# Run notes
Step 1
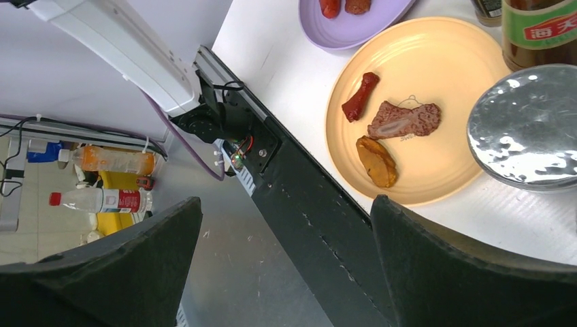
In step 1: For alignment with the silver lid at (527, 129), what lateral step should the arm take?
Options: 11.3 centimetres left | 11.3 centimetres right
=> 11.3 centimetres right
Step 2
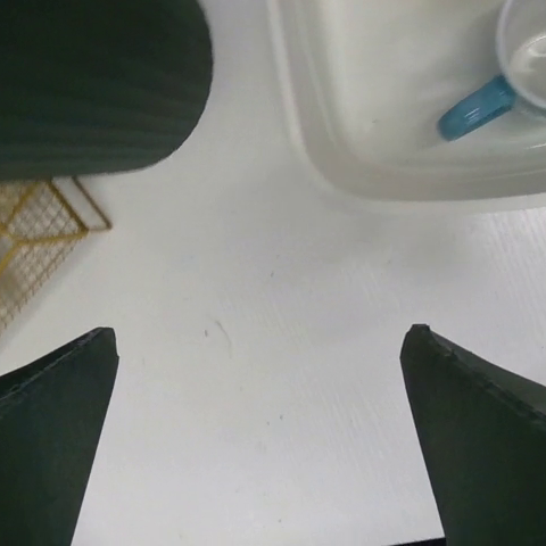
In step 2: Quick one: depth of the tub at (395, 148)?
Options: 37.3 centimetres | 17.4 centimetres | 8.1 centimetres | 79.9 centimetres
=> 37.3 centimetres
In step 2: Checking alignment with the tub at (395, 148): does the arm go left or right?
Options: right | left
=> right
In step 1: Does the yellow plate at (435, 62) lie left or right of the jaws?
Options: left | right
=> right
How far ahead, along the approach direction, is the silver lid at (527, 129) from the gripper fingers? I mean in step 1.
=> 1.9 centimetres.
